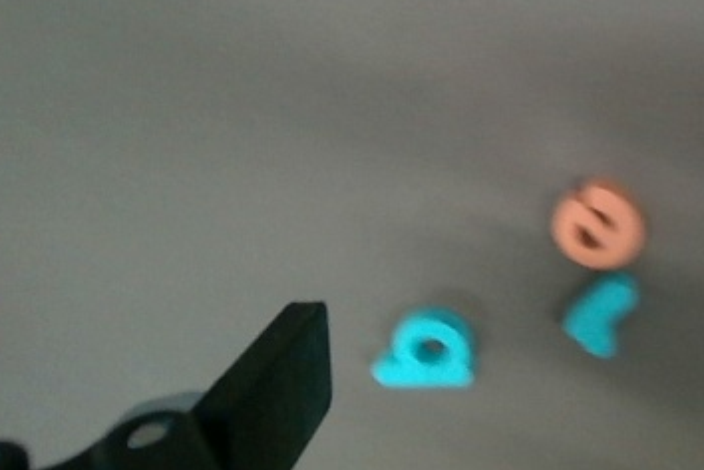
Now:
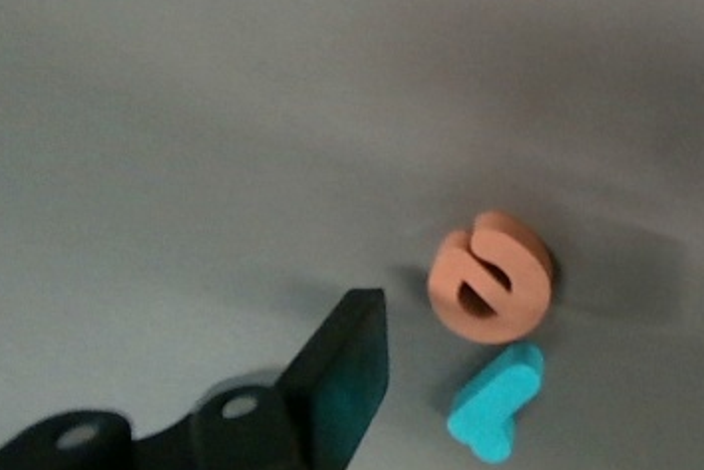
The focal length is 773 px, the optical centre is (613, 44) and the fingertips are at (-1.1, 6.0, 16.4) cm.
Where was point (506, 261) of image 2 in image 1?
[609, 211]
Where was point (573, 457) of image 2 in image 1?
[659, 357]
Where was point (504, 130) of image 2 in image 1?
[606, 121]
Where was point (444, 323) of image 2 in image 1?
[565, 252]
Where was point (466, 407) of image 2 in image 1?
[577, 314]
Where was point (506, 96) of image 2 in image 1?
[607, 97]
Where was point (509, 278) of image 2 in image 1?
[612, 223]
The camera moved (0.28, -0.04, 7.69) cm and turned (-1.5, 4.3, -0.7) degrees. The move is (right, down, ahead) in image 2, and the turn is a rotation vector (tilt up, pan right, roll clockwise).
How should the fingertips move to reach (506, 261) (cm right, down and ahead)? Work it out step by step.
Match in image 1: (609, 211)
Lens distortion: small
Without the rotation = (609, 211) rotated by (1.5, -4.3, 0.7) degrees = (549, 190)
Parallax in y = 190 - 261 = -71 px
Pixels from centre = 190 - 44 = 146 px
Depth = (focal length * move down - pixels from centre * move ahead) / parallax = (773 * (-0.04) - 146 * 7.69) / (-71) = (-30.92 - 1122.74) / (-71) = -1153.66 / (-71) = 16.2 cm
Right of the camera = (x - centre x) * depth / focal length = (506 - 613) * 16.2 / 773 = -2.2 cm
Down from the camera = (y - centre y) * depth / focal length = (261 - 44) * 16.2 / 773 = 4.5 cm
Offset = (right, down, depth) - fingertips = (-2.2, 4.5, 16.2) - (-1.1, 6.0, 16.4) = (-1.1, -1.5, -0.2) cm
If I closed now, would that point be between the fingertips? maybe
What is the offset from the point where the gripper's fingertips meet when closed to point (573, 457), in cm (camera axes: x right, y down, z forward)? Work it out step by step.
Match in image 1: (659, 357)
Lens distortion: small
Without the rotation = (659, 357) rotated by (1.5, -4.3, 0.7) degrees = (597, 333)
Parallax in y = 333 - 457 = -124 px
Pixels from centre = 333 - 44 = 289 px
Depth = (focal length * move down - pixels from centre * move ahead) / parallax = (773 * (-0.04) - 289 * 7.69) / (-124) = (-30.92 - 2222.41) / (-124) = -2253.33 / (-124) = 18.2 cm
Right of the camera = (x - centre x) * depth / focal length = (573 - 613) * 18.2 / 773 = -0.9 cm
Down from the camera = (y - centre y) * depth / focal length = (457 - 44) * 18.2 / 773 = 9.7 cm
Offset = (right, down, depth) - fingertips = (-0.9, 9.7, 18.2) - (-1.1, 6.0, 16.4) = (0.2, 3.7, 1.8) cm
If I closed now, would that point be between the fingertips? no
